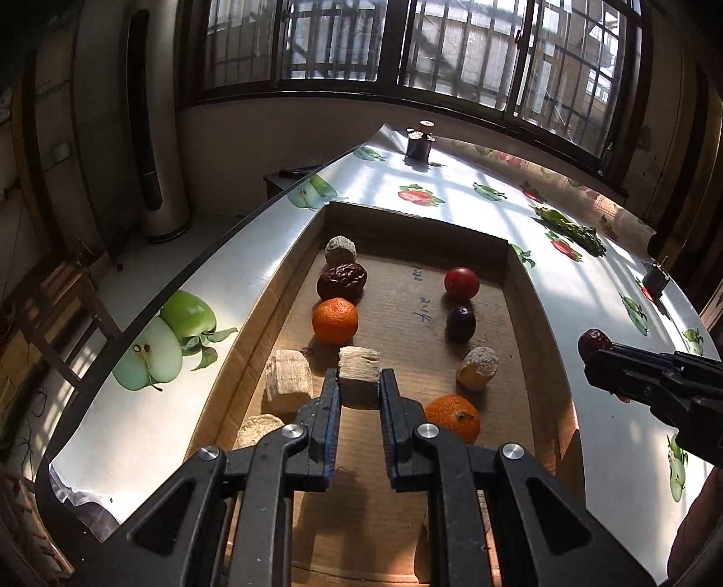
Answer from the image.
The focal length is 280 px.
### If a sensor reports each object's distance from the lens in meters, which reading would be higher, the red tomato located at column 460, row 280 or the beige cube located at column 360, row 365? Return JSON.
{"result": "the red tomato"}

### If the gripper always grabs whichever remaining object is closest to the camera, would it grab the red tomato located at column 460, row 280 earlier than the beige cube located at column 360, row 365? Return JSON.
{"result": "no"}

